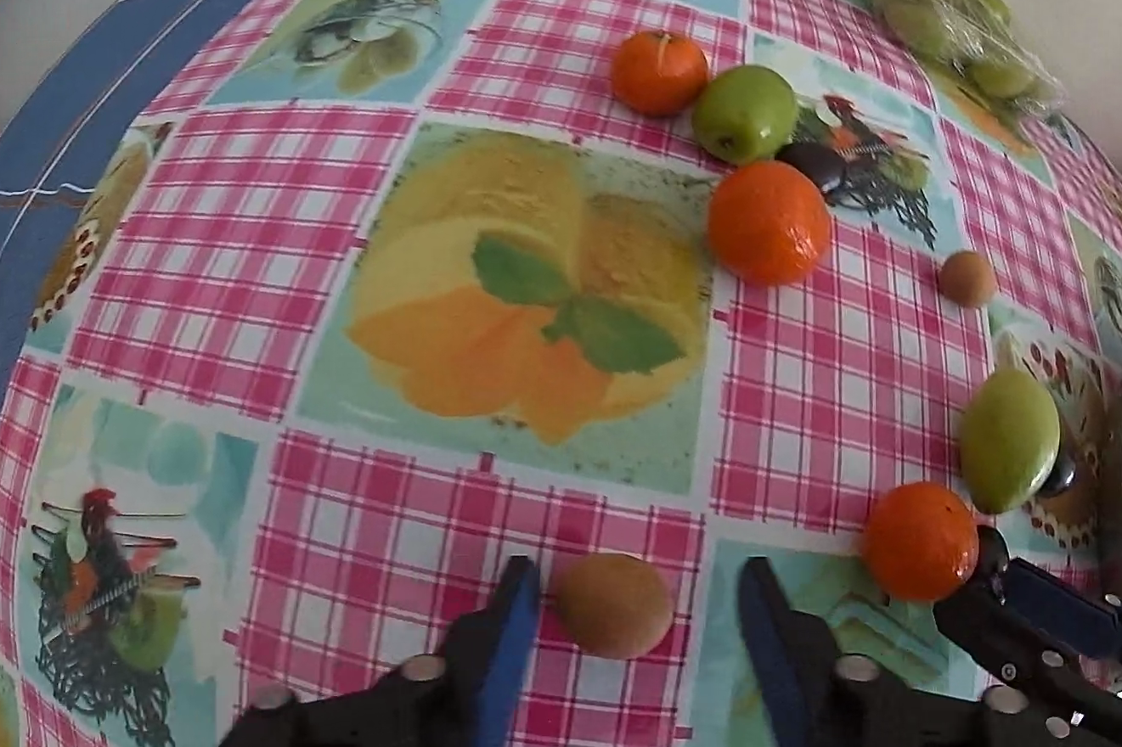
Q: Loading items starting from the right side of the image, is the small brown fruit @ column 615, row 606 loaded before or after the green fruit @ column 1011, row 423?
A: after
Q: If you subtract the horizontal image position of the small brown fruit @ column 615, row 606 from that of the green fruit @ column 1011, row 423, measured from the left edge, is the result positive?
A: yes
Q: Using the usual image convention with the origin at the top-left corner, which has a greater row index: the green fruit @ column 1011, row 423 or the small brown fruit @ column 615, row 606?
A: the small brown fruit
